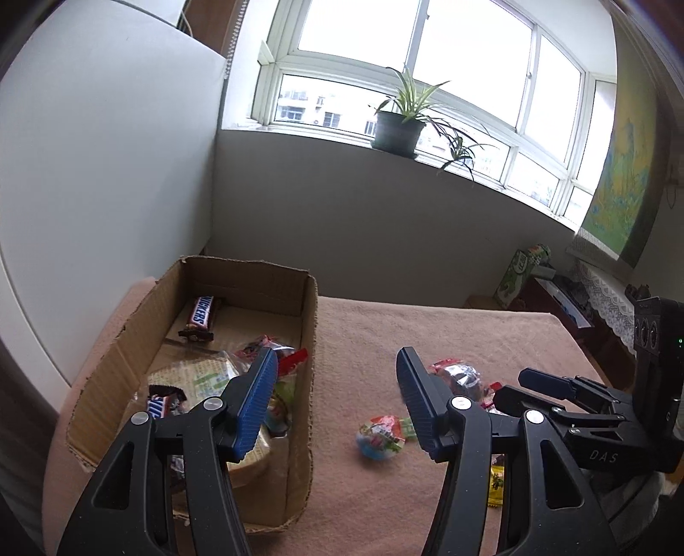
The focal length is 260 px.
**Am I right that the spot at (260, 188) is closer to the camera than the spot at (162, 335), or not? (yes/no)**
no

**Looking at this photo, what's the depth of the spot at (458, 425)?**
approximately 66 mm

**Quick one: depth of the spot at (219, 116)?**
approximately 527 mm

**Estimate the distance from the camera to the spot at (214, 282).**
approximately 291 mm

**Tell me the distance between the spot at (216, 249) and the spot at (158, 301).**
approximately 562 mm

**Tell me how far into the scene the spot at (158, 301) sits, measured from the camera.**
approximately 225 mm

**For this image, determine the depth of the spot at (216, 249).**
approximately 742 mm

